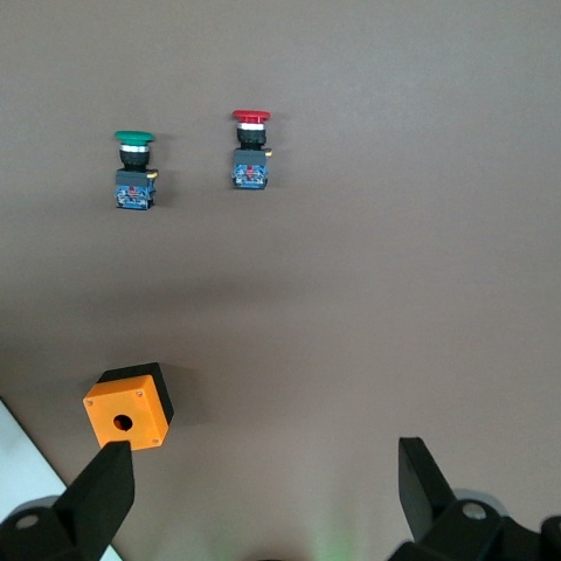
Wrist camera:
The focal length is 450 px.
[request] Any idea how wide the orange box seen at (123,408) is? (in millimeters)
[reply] Around 81 mm across.
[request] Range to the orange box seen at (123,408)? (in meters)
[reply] About 0.512 m.
